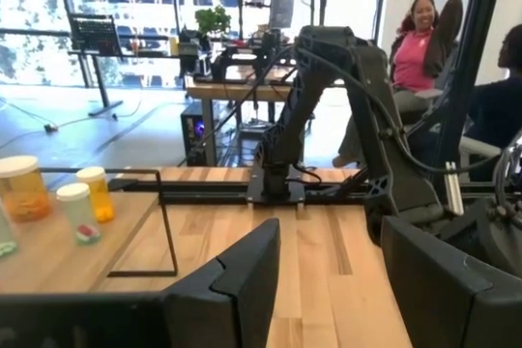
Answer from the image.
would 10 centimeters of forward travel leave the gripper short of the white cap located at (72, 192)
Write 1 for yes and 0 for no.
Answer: 1
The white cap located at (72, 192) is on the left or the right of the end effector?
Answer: Going by the photo, left.
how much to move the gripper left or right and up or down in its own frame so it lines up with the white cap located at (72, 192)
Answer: Move the gripper 23.6 centimeters left and 6.3 centimeters down.
